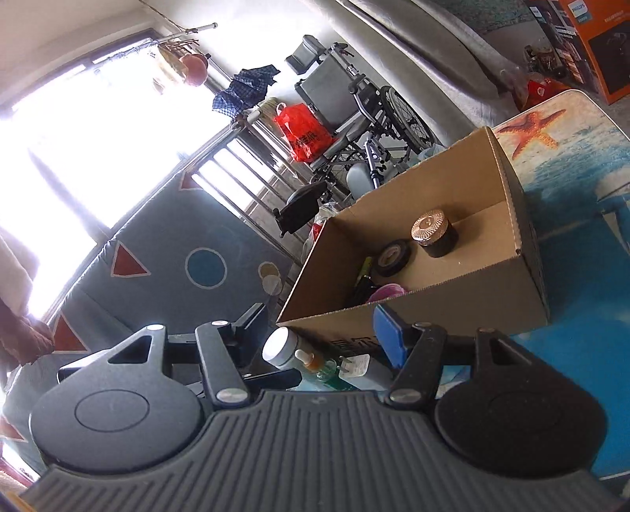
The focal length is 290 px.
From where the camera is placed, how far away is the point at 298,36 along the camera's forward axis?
5.544ft

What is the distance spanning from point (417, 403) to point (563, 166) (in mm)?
430

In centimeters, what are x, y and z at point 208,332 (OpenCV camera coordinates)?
(-3.5, 2.9, 8.5)

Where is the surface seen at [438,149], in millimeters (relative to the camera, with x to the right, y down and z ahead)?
(577, -440, 1307)

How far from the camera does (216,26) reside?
5.676 ft

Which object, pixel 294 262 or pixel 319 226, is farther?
pixel 294 262

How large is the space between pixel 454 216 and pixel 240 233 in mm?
1356

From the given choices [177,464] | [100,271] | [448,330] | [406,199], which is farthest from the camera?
[100,271]

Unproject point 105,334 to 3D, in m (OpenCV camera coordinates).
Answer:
(-0.919, 0.409, 0.970)

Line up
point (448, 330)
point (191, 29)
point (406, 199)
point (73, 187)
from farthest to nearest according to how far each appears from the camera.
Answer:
point (191, 29) > point (73, 187) > point (406, 199) > point (448, 330)

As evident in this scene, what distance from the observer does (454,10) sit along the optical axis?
4.114 ft

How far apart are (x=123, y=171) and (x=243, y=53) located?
127.9 centimetres

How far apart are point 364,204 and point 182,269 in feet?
3.77

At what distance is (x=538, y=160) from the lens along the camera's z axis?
1.144 feet

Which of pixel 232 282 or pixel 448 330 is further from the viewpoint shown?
pixel 232 282

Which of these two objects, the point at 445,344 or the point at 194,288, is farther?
the point at 194,288

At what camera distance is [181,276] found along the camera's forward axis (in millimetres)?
1310

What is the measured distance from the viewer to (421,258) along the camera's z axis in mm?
432

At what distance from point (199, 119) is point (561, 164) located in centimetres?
224.1

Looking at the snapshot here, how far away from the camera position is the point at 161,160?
171.3 cm

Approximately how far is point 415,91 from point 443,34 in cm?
31.6

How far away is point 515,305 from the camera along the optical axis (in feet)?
0.67

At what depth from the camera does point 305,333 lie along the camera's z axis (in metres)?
0.37
